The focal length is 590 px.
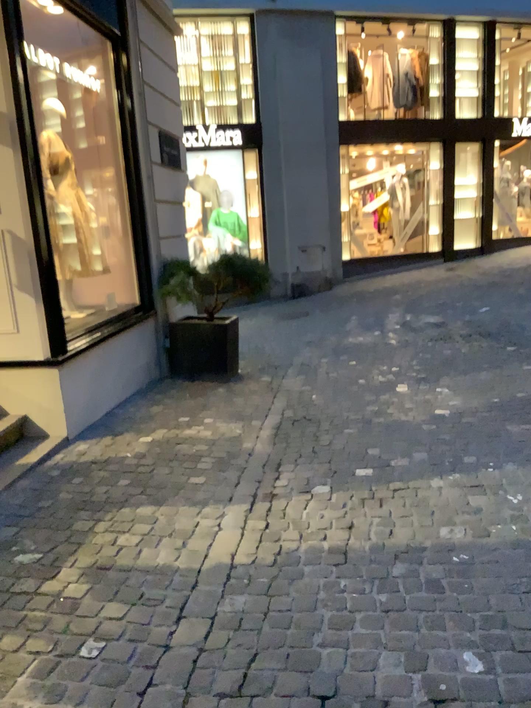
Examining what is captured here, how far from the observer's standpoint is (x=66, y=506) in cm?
307

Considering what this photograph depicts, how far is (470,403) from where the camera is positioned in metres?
4.23

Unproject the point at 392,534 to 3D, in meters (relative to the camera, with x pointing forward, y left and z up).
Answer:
(2.59, -0.56, -0.82)

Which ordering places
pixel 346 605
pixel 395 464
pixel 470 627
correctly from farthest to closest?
pixel 395 464, pixel 346 605, pixel 470 627

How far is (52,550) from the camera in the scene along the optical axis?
2.62 m

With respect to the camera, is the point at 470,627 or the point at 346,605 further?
the point at 346,605

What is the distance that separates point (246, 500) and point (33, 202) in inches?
93.4

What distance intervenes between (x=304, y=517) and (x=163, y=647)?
1.03 meters

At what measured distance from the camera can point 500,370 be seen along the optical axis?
4.95 metres

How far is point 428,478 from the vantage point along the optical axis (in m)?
3.11

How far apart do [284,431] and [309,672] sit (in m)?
2.41

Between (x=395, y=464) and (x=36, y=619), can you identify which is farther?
(x=395, y=464)

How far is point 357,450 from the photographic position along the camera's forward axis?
12.0 ft

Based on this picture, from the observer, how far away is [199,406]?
15.9 ft

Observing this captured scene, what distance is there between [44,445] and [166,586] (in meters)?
1.97

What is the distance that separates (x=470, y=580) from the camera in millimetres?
2168

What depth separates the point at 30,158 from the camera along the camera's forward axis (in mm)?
3820

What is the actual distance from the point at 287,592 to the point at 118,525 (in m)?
1.00

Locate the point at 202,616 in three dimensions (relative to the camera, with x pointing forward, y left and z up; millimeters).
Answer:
(2156, 228, -988)

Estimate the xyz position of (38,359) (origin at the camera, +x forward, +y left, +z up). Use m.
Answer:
(4.05, 1.55, -0.09)

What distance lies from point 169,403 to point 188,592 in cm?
269

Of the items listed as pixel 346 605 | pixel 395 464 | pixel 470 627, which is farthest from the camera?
pixel 395 464
